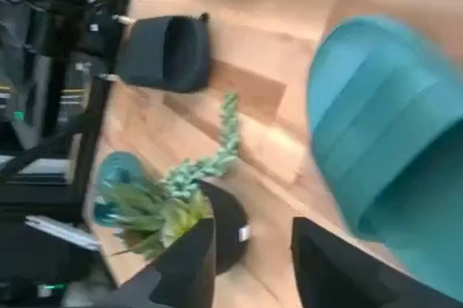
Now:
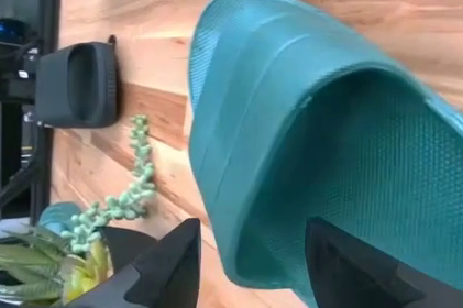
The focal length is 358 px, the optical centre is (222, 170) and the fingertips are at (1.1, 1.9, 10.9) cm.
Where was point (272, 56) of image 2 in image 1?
[416, 90]
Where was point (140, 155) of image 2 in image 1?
[228, 125]
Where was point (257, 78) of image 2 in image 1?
[402, 104]
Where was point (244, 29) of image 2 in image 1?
[388, 60]
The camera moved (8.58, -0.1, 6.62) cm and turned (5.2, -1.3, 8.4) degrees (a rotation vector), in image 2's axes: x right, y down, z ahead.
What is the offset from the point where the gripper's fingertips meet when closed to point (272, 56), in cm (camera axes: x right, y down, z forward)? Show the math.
Match in image 1: (416, 90)
Lens distortion: small
Without the rotation = (416, 90) rotated by (-5.2, 1.3, -8.4) degrees = (411, 95)
Shift in x = 411 - 272 = 139 px
Pixels from centre = 411 - 222 = 189 px
Depth = (focal length × move right - pixels from centre × move ahead) / shift = (358 × 8.58 - 189 × 6.62) / 139 = (3071.64 - 1251.18) / 139 = 1820.46 / 139 = 13.1 cm
Right of the camera = (x - centre x) × depth / focal length = (272 - 222) × 13.1 / 358 = 1.8 cm
Down from the camera = (y - centre y) × depth / focal length = (56 - 170) × 13.1 / 358 = -4.2 cm
Offset = (right, down, depth) - fingertips = (1.8, -4.2, 13.1) - (1.1, 1.9, 10.9) = (0.7, -6.1, 2.2) cm
Between the fingers? no
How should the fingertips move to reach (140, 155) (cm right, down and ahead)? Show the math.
Match in image 1: (228, 125)
Lens distortion: small
Without the rotation = (228, 125) rotated by (-5.2, 1.3, -8.4) degrees = (232, 157)
Shift in x = 232 - 140 = 92 px
Pixels from centre = 232 - 222 = 10 px
Depth = (focal length × move right - pixels from centre × move ahead) / shift = (358 × 8.58 - 10 × 6.62) / 92 = (3071.64 - 66.2) / 92 = 3005.44 / 92 = 32.7 cm
Right of the camera = (x - centre x) × depth / focal length = (140 - 222) × 32.7 / 358 = -7.5 cm
Down from the camera = (y - centre y) × depth / focal length = (155 - 170) × 32.7 / 358 = -1.4 cm
Offset = (right, down, depth) - fingertips = (-7.5, -1.4, 32.7) - (1.1, 1.9, 10.9) = (-8.6, -3.3, 21.8) cm
Between the fingers? no
